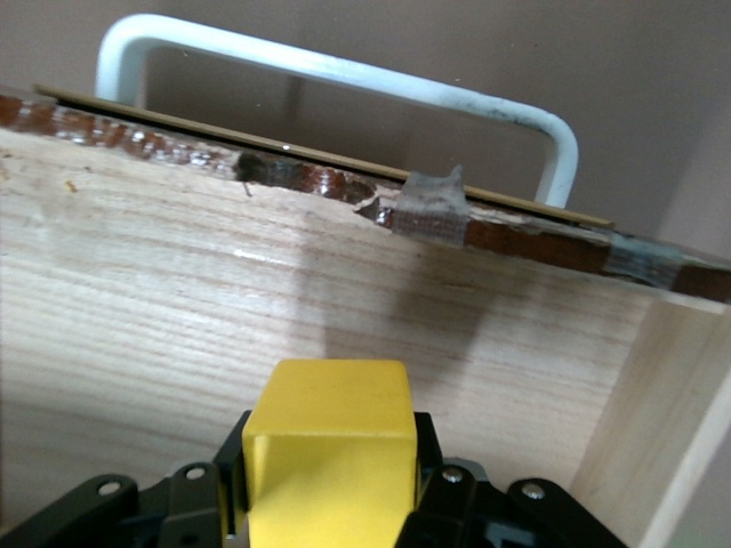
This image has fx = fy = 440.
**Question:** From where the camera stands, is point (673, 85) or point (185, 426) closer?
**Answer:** Point (185, 426).

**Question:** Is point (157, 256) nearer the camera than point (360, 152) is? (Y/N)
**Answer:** Y.

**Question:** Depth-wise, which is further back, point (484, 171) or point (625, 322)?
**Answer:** Point (484, 171).

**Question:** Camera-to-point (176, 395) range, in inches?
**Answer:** Roughly 8.7 inches.

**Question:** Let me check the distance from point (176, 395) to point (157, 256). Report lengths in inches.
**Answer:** Roughly 2.9 inches.

